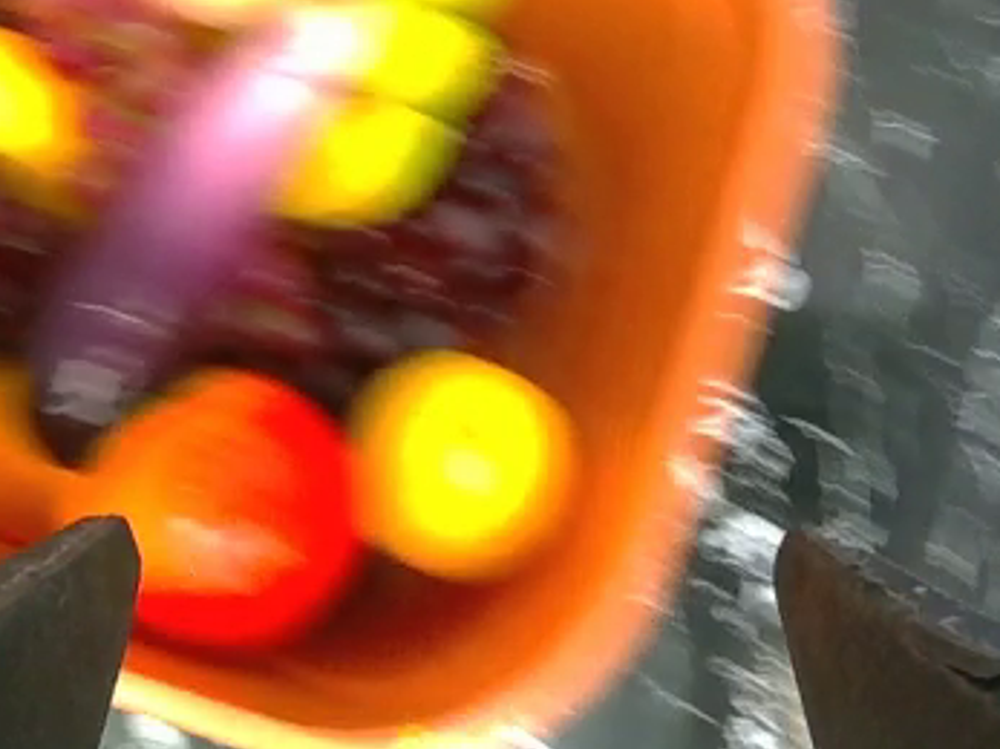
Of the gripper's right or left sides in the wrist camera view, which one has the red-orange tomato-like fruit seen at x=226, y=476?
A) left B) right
A
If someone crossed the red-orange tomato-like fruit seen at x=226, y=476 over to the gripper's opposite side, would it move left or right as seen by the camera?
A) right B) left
A
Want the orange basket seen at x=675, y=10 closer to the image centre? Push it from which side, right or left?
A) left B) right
B
